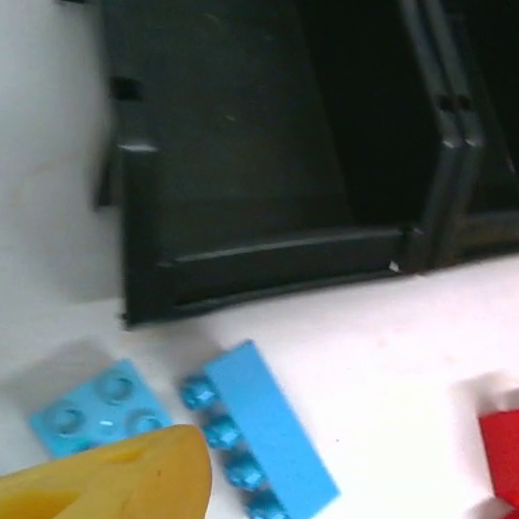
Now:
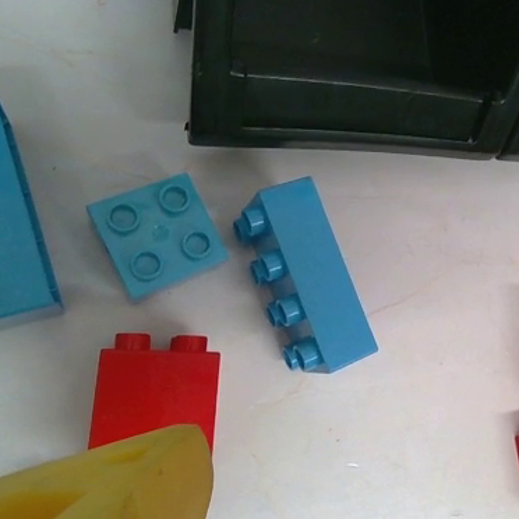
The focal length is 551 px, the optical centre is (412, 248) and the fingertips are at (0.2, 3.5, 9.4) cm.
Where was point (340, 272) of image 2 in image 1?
[293, 427]
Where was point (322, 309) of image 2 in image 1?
[281, 467]
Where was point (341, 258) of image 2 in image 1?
[291, 413]
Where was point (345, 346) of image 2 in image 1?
[307, 499]
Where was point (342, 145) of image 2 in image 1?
[275, 297]
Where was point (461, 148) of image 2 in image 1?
[387, 275]
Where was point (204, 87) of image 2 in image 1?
[135, 282]
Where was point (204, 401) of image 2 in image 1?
out of view
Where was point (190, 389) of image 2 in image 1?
out of view
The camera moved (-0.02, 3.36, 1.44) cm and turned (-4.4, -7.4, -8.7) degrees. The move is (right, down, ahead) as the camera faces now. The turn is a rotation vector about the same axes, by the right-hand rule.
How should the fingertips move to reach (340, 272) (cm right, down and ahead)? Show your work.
Same point in image 1: (293, 427)
Lens distortion: small
Without the rotation = (293, 427) rotated by (4.4, 7.4, 8.7) degrees = (346, 364)
Parallax in y = 364 - 272 = 92 px
Pixels from centre = 364 - 248 = 116 px
Depth = (focal length * move down - pixels from centre * move ahead) / parallax = (551 * 3.36 - 116 * 1.44) / 92 = (1851.36 - 167.04) / 92 = 1684.32 / 92 = 18.3 cm
Right of the camera = (x - centre x) * depth / focal length = (340 - 412) * 18.3 / 551 = -2.4 cm
Down from the camera = (y - centre y) * depth / focal length = (272 - 248) * 18.3 / 551 = 0.8 cm
From the fingertips = (right, down, depth) - fingertips = (-2.4, 0.8, 18.3) - (0.2, 3.5, 9.4) = (-2.6, -2.7, 8.9) cm
Between the fingers? no
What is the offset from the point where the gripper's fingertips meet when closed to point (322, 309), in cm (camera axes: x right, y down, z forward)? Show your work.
Same point in image 1: (281, 467)
Lens distortion: small
Without the rotation = (281, 467) rotated by (4.4, 7.4, 8.7) degrees = (330, 399)
Parallax in y = 399 - 309 = 90 px
Pixels from centre = 399 - 248 = 151 px
Depth = (focal length * move down - pixels from centre * move ahead) / parallax = (551 * 3.36 - 151 * 1.44) / 90 = (1851.36 - 217.44) / 90 = 1633.92 / 90 = 18.2 cm
Right of the camera = (x - centre x) * depth / focal length = (322 - 412) * 18.2 / 551 = -3.0 cm
Down from the camera = (y - centre y) * depth / focal length = (309 - 248) * 18.2 / 551 = 2.0 cm
From the fingertips = (right, down, depth) - fingertips = (-3.0, 2.0, 18.2) - (0.2, 3.5, 9.4) = (-3.2, -1.5, 8.8) cm
Between the fingers? no
